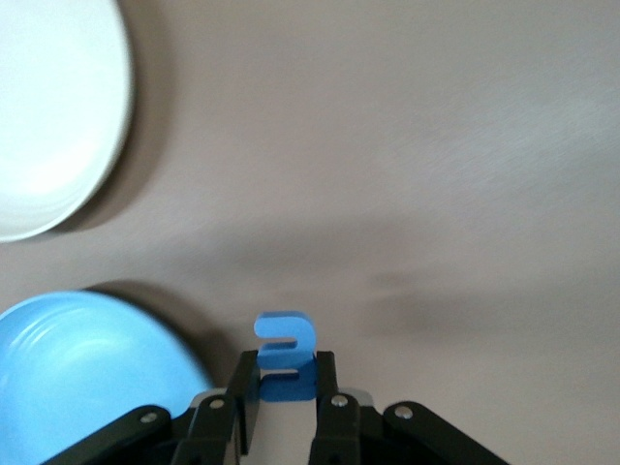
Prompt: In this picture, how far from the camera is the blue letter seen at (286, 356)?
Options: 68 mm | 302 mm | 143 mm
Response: 143 mm

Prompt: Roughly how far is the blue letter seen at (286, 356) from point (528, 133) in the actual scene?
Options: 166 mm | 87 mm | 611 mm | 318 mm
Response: 166 mm

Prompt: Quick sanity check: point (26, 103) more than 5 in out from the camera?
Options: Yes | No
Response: Yes

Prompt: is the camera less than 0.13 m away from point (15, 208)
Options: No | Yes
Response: No

